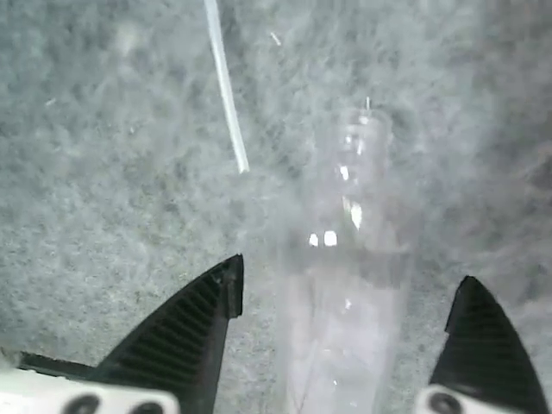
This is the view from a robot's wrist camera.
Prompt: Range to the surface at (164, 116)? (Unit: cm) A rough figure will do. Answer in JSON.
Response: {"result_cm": 13}

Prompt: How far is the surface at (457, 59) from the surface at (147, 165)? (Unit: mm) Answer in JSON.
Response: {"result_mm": 106}

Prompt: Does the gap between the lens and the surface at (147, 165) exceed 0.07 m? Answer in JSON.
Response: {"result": true}

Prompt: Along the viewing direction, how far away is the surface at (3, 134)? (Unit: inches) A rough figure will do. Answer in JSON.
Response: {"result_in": 5}

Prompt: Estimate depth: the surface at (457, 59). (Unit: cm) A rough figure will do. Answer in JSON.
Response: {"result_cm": 11}

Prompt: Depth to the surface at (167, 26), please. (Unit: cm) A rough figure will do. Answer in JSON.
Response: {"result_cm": 11}

